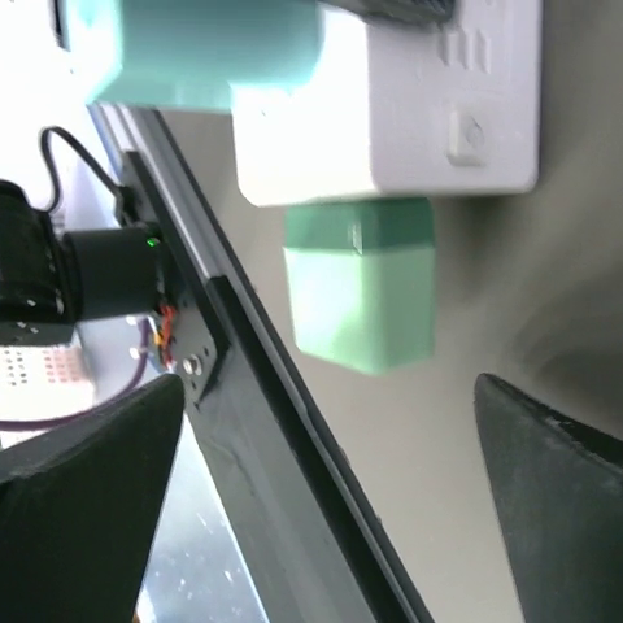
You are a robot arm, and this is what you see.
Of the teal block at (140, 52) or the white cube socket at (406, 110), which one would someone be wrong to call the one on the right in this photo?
the teal block

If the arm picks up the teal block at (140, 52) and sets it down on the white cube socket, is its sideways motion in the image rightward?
yes

